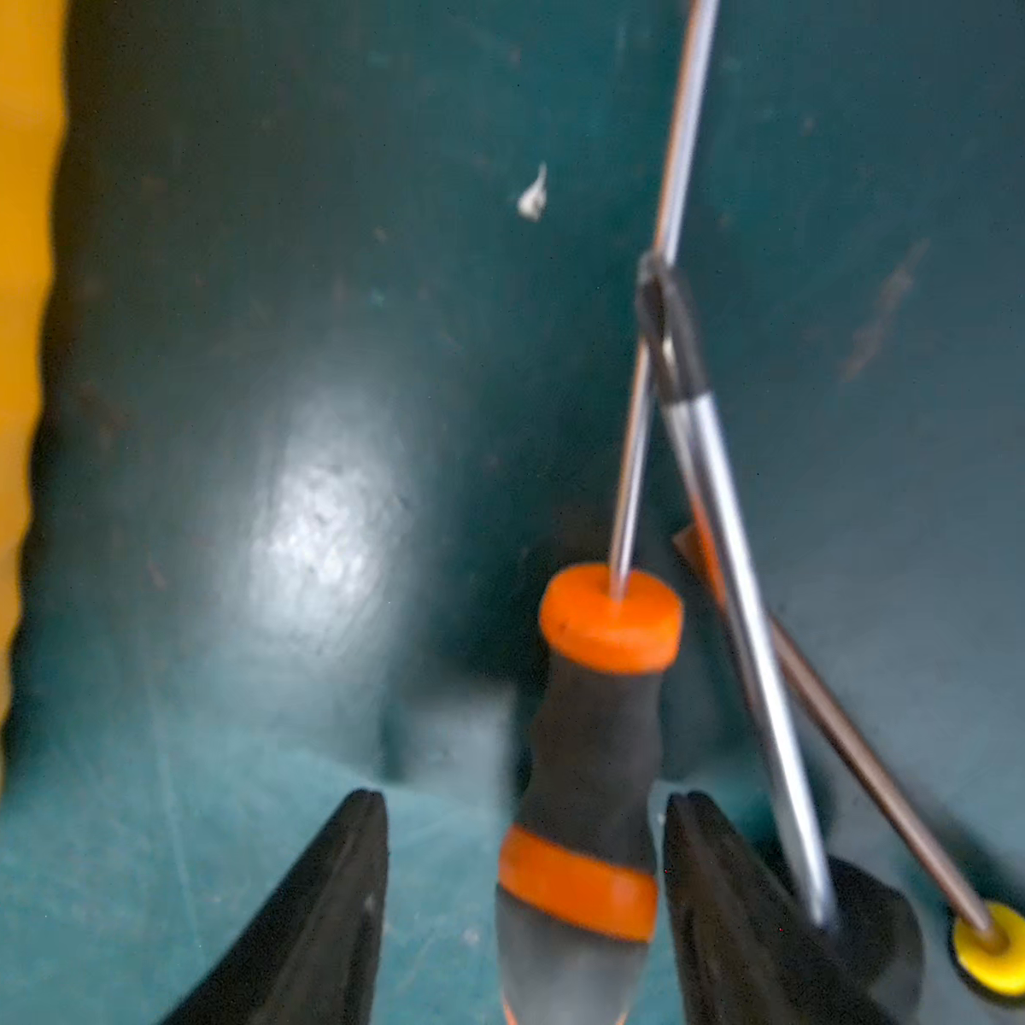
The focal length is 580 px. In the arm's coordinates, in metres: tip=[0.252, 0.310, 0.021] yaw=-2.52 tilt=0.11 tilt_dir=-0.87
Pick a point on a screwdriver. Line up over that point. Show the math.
Screwdriver: pixel (578, 887)
Spot straight below the gripper: (529, 838)
Error right in the picture ≈ 0.006 m
Error up in the picture ≈ 0.005 m (as if seen from straight overhead; perspective puts the point's pixel below the landing spot)
Picture right, in the arm's axes = (cos(yaw), sin(yaw)) = (cos(-2.52), sin(-2.52)) = (-0.813, -0.582)
Picture up, in the arm's axes = (-sin(yaw), cos(yaw)) = (0.582, -0.813)
Move = error right × picture right + error up × picture up = 0.006 × (-0.813, -0.582) + 0.005 × (0.582, -0.813) = (-0.002, -0.008) m
Goal = tip + move = (0.252, 0.310) + (-0.002, -0.008) = (0.250, 0.302) m
Length of the move = √((-0.002)² + (-0.008)²) = 0.008 m
Lined up to begin with (within 0.02 m)? 0.008 < 0.02, so yes
